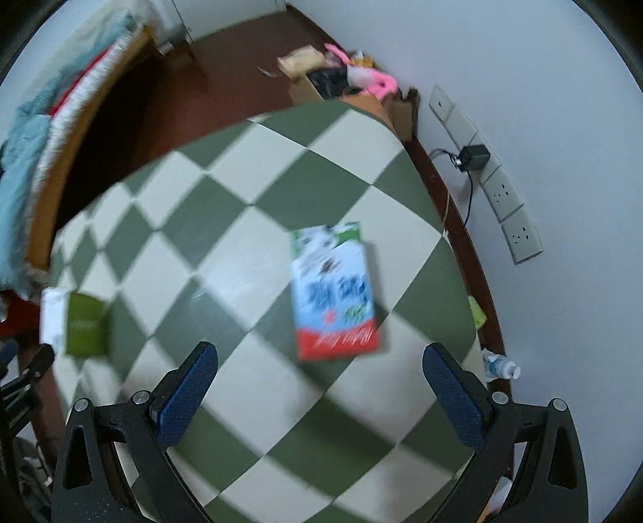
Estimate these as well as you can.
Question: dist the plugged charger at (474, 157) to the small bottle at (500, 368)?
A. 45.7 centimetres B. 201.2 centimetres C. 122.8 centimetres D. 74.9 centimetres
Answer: A. 45.7 centimetres

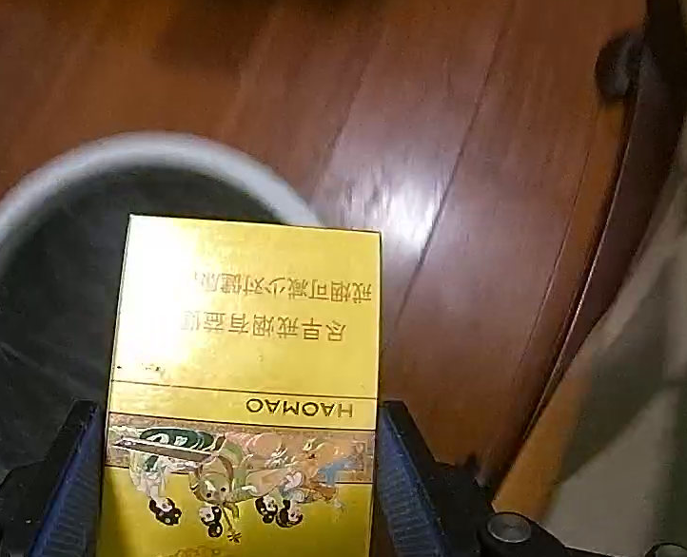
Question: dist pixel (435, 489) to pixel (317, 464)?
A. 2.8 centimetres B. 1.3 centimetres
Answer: A. 2.8 centimetres

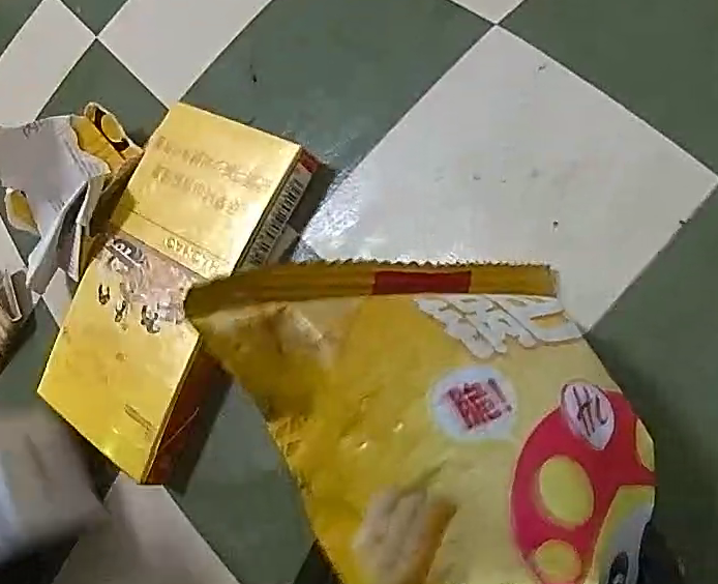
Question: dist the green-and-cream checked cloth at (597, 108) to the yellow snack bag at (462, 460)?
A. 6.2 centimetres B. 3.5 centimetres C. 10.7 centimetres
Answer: C. 10.7 centimetres

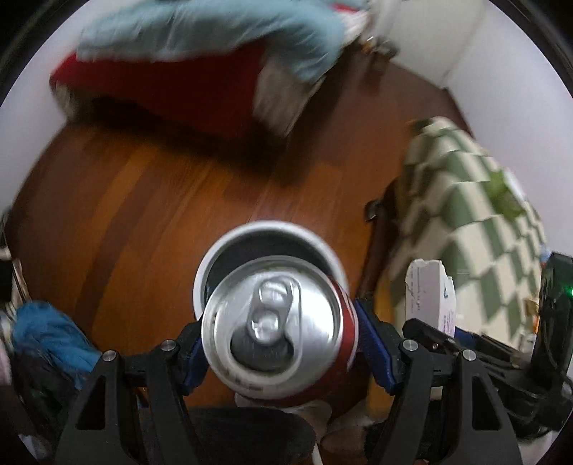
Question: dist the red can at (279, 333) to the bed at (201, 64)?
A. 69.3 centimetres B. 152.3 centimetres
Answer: A. 69.3 centimetres

